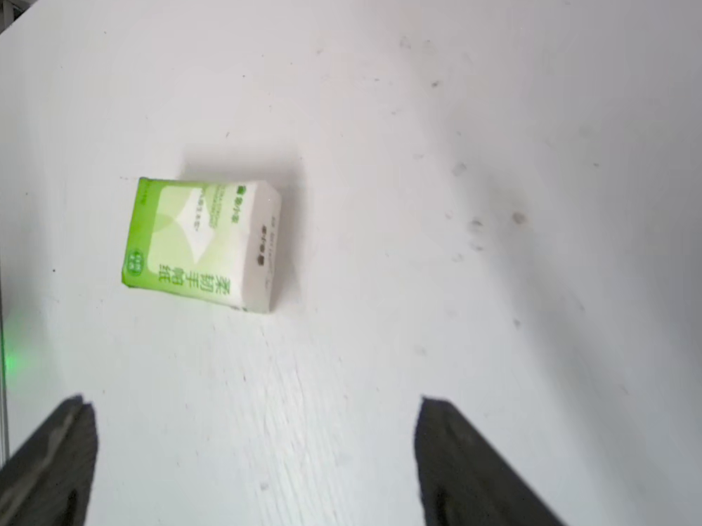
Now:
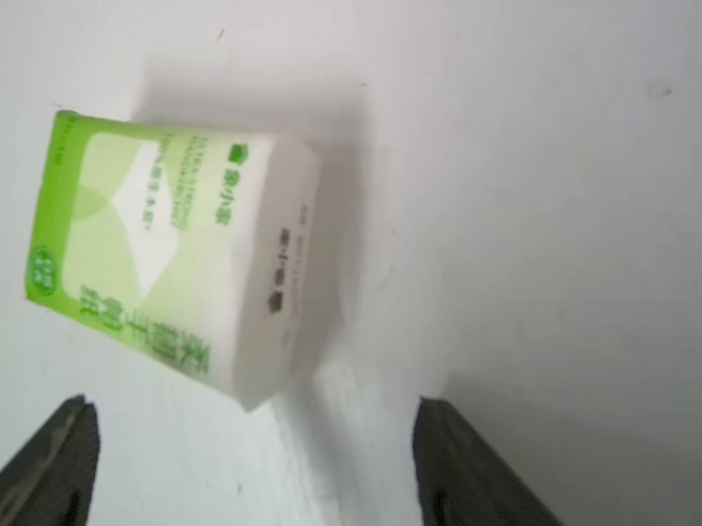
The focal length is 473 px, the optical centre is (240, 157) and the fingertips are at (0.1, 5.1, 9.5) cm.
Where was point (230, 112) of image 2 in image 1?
[233, 175]
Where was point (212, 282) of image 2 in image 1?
[231, 250]
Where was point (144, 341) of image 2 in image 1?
[195, 286]
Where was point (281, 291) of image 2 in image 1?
[263, 255]
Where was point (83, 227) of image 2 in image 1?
[159, 235]
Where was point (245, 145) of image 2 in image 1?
[244, 186]
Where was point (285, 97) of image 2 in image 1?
[263, 166]
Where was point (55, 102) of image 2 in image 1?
[123, 175]
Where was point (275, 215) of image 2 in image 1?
[259, 218]
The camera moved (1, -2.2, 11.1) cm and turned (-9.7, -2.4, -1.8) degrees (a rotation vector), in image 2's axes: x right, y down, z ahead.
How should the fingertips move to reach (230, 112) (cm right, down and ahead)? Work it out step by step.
In image 1: (233, 175)
Lens distortion: small
With the camera's turn undone = (233, 175) rotated by (9.7, 2.4, 1.8) degrees = (254, 95)
Shift in x = 254 − 230 = 24 px
Pixels from centre = 254 − 240 = 14 px
Depth = (focal length × move right − pixels from centre × move ahead) ÷ shift = (473 × 1 − 14 × 11.1) ÷ 24 = (473 − 155.4) ÷ 24 = 317.6 ÷ 24 = 13.2 cm
Right of the camera = (x − centre x) × depth ÷ focal length = (230 − 240) × 13.2 ÷ 473 = -0.3 cm
Down from the camera = (y − centre y) × depth ÷ focal length = (112 − 157) × 13.2 ÷ 473 = -1.3 cm
From the fingertips = (right, down, depth) − fingertips = (-0.3, -1.3, 13.2) − (0.1, 5.1, 9.5) = (-0.4, -6.4, 3.7) cm
Between the fingers? no
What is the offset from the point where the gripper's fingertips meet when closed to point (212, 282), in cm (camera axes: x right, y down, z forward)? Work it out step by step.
In image 1: (231, 250)
Lens distortion: small
With the camera's turn undone = (231, 250) rotated by (9.7, 2.4, 1.8) degrees = (249, 169)
Shift in y = 169 − 282 = -113 px
Pixels from centre = 169 − 157 = 12 px
Depth = (focal length × move down − pixels from centre × move ahead) ÷ shift = (473 × (-2.2) − 12 × 11.1) ÷ (-113) = (-1040.6 − 133.2) ÷ (-113) = -1173.8 ÷ (-113) = 10.4 cm
Right of the camera = (x − centre x) × depth ÷ focal length = (212 − 240) × 10.4 ÷ 473 = -0.6 cm
Down from the camera = (y − centre y) × depth ÷ focal length = (282 − 157) × 10.4 ÷ 473 = 2.7 cm
From the fingertips = (right, down, depth) − fingertips = (-0.6, 2.7, 10.4) − (0.1, 5.1, 9.5) = (-0.7, -2.4, 0.9) cm
Between the fingers? no
